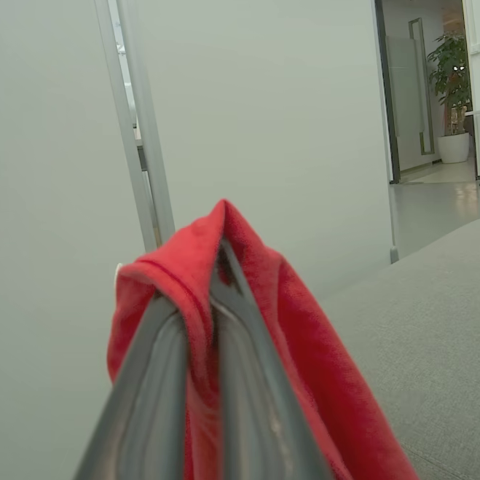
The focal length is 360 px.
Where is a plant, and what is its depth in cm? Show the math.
Pixel: (451, 74)
Endpoints: (445, 34), (454, 133)
Apparent size = sqrt((454 - 445)^2 + (133 - 34)^2) = 99 px
Actual size: about 117.6 cm
Distance from the camera = focal length * actual size / apparent size = 360 * 117.6 / 99 = 427.6 cm
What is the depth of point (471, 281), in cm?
66.3
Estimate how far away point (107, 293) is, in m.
0.74
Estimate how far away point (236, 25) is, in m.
0.91
